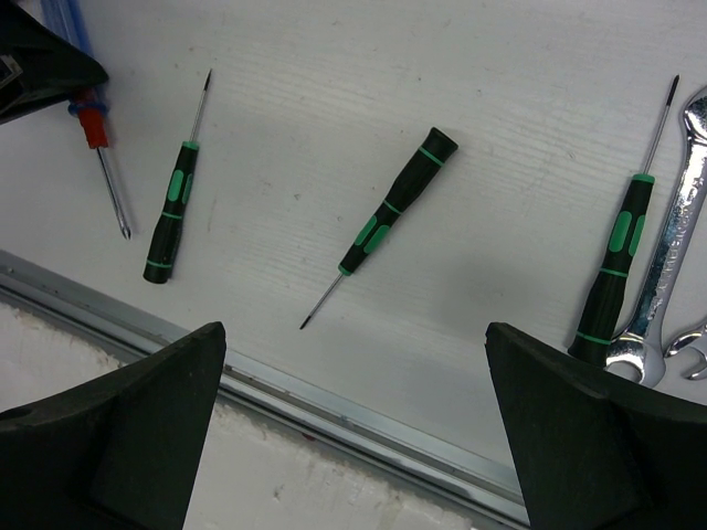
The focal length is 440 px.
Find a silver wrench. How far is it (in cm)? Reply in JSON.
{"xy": [636, 348], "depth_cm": 22.4}
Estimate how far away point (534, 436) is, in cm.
11.0
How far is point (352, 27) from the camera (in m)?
0.25
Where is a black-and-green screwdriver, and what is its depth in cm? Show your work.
Location: (168, 231)
Opposite edges: (154, 283), (210, 69)
Apparent size = √((210 − 154)² + (283 − 69)²) = 221 px
True size ≈ 14.6 cm
Depth = focal length × true size ÷ apparent size = 440 × 14.6 ÷ 221 = 29.1 cm
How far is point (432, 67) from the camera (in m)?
0.24
